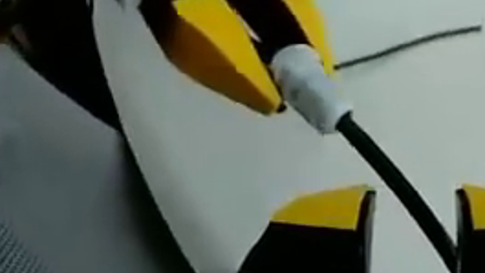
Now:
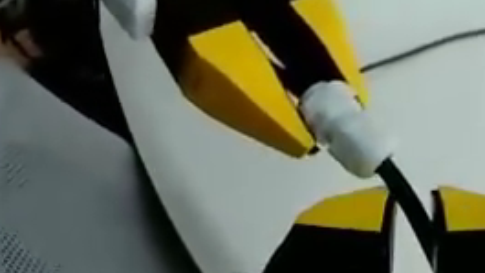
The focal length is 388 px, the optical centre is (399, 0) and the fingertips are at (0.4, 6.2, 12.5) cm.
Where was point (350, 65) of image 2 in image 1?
[318, 36]
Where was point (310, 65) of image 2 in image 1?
[281, 33]
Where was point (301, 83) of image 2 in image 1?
[272, 48]
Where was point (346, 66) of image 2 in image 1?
[313, 35]
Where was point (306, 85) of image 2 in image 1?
[276, 49]
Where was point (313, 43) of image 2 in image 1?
[285, 13]
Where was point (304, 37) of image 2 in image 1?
[277, 8]
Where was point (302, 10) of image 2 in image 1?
out of view
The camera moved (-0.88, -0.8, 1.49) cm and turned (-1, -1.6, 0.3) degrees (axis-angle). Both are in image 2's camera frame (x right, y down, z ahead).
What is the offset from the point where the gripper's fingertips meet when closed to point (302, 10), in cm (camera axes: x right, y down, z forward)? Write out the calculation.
Same point in image 1: out of view, so can't triangulate
Depth by eye ≈ 14.0 cm
Right of the camera = (x − centre x) × depth / focal length = (302 − 399) × 14.0 / 388 = -3.5 cm
Down from the camera = (y − centre y) × depth / focal length = (10 − 0) × 14.0 / 388 = 0.4 cm
Offset = (right, down, depth) − fingertips = (-3.5, 0.4, 14.0) − (0.4, 6.2, 12.5) = (-3.9, -5.8, 1.5) cm
Between the fingers? no
